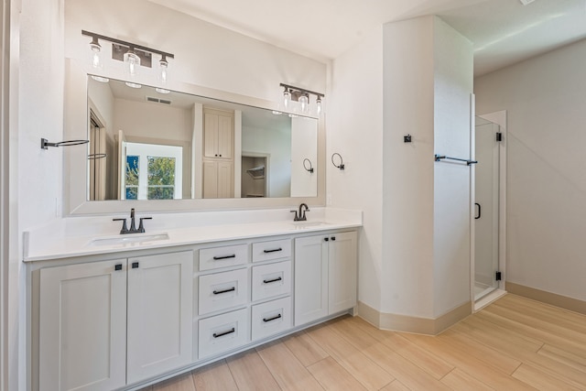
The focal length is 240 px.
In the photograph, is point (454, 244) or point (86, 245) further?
point (454, 244)

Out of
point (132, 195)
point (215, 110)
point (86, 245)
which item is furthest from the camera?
point (215, 110)

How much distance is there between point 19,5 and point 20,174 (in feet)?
2.21

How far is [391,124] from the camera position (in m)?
2.08

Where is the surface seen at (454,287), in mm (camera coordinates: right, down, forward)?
(1423, 815, 2156)

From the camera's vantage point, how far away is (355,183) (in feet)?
7.77

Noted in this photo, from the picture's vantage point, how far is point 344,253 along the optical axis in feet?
7.29

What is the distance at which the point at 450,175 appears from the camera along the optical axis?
212 cm

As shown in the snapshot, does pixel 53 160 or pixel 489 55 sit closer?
pixel 53 160

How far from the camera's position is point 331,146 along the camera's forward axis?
2658 mm

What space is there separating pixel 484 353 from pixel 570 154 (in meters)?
2.12

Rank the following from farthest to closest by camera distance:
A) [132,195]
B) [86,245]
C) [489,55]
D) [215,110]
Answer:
[489,55] → [215,110] → [132,195] → [86,245]

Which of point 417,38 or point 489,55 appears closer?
point 417,38

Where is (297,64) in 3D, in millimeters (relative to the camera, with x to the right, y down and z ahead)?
(43, -1352, 2527)

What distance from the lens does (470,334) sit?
6.57 ft

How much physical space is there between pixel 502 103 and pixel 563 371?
2.65 metres

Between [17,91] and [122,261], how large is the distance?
0.87m

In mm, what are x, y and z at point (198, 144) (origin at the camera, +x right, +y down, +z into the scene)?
(-789, -427, 2037)

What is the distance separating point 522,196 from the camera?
2703mm

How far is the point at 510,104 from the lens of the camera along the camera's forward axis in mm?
2793

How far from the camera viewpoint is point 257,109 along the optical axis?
2.34 metres

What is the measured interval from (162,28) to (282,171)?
4.93 feet

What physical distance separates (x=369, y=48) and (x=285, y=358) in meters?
2.63
